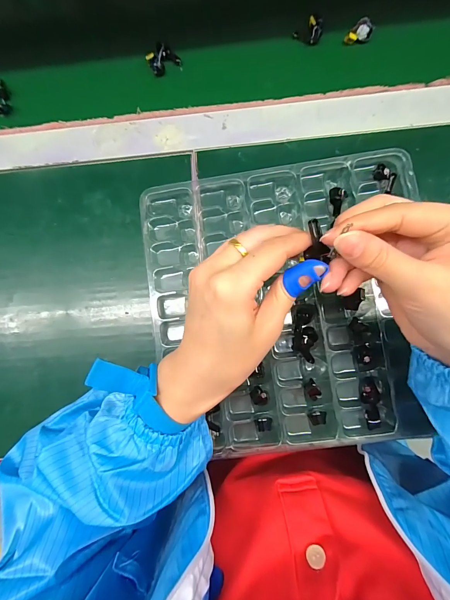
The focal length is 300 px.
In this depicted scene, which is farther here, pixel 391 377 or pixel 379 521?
pixel 391 377

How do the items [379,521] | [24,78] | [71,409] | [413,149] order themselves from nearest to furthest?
[379,521], [71,409], [413,149], [24,78]

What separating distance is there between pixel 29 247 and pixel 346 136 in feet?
1.134

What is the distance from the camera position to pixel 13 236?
30.9 centimetres

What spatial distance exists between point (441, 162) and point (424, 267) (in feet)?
0.681

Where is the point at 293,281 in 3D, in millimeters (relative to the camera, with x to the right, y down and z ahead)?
(42, -12, 183)

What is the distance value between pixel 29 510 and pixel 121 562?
0.264 ft

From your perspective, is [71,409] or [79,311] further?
[79,311]

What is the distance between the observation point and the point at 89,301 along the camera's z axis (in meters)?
0.303

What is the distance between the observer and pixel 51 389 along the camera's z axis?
296mm

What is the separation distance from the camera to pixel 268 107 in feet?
1.015

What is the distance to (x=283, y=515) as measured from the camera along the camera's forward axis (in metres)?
0.202

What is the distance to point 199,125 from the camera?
1.021 ft

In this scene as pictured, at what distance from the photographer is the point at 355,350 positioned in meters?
0.266

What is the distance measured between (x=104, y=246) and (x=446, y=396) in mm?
313

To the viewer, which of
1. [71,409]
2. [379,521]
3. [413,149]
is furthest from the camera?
[413,149]

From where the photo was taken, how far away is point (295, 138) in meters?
0.303

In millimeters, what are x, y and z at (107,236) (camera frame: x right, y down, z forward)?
(-122, -66, 309)

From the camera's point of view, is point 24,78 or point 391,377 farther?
point 24,78

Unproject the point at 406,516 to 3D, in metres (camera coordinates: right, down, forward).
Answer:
(0.123, 0.147, 0.202)

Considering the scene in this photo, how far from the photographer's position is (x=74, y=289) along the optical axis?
0.303 m

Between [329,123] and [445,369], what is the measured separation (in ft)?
0.835

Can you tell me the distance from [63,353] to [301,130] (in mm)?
331
